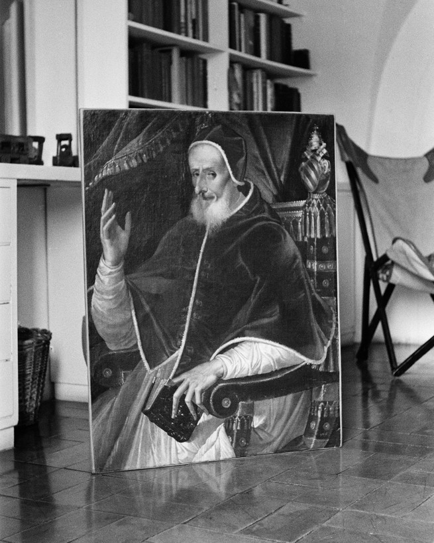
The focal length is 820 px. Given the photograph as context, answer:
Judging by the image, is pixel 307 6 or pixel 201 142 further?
pixel 307 6

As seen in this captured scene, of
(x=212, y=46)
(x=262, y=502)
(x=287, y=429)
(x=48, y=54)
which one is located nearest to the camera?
(x=262, y=502)

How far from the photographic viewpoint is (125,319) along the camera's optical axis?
2271mm

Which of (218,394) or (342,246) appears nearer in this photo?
(218,394)

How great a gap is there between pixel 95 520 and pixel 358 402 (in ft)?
5.04

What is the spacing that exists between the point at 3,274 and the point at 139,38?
1.69 m

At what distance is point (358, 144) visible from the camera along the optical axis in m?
4.75

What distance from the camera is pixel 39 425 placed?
115 inches

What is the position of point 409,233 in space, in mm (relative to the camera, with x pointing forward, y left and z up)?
(4121, -964, 189)

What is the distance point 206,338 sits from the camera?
7.63 ft

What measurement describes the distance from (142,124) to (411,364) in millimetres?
1896

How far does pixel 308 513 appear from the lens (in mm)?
1940

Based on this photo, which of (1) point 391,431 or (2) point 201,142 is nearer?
(2) point 201,142

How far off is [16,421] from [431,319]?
2.72m

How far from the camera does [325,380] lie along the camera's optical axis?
2.45 metres

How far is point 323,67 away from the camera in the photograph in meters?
4.85

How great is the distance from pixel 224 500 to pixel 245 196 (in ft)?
2.78

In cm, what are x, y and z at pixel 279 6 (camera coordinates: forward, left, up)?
(462, -35, 149)

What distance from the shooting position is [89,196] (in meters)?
2.24

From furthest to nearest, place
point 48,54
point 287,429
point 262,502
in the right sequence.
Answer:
point 48,54
point 287,429
point 262,502

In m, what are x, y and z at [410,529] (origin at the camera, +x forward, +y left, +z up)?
(1.83, -0.43, -0.57)

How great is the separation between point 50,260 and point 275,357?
1321mm

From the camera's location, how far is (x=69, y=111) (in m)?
3.27
